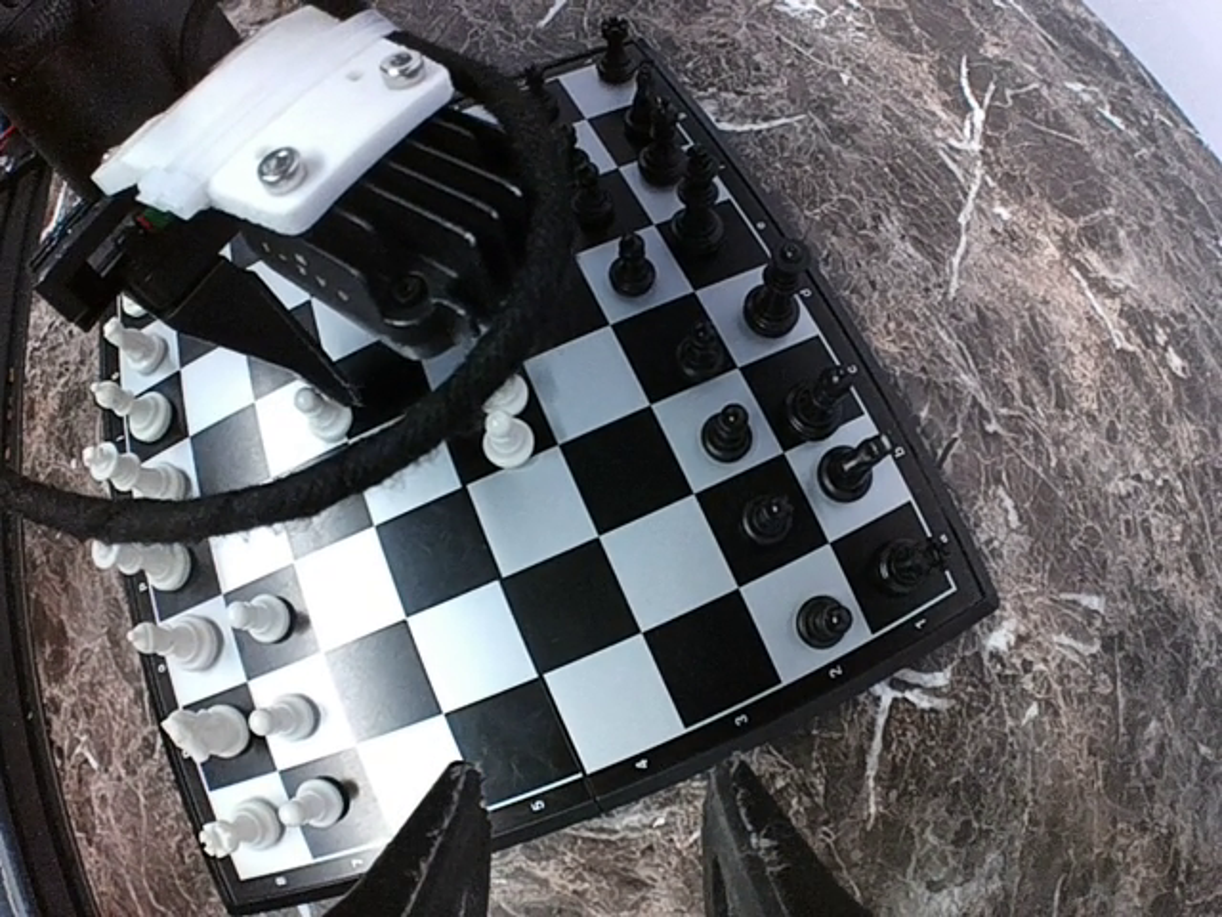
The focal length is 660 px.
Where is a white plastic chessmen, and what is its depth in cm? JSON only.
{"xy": [506, 434], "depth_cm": 19.8}
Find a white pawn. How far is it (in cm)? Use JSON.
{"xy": [146, 411], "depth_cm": 20.9}
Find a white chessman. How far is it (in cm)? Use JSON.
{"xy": [210, 734], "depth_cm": 16.9}
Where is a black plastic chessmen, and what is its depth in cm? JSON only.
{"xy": [770, 310], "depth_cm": 20.2}
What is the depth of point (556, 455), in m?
0.204
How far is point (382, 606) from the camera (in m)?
0.194
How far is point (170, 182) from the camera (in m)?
0.081
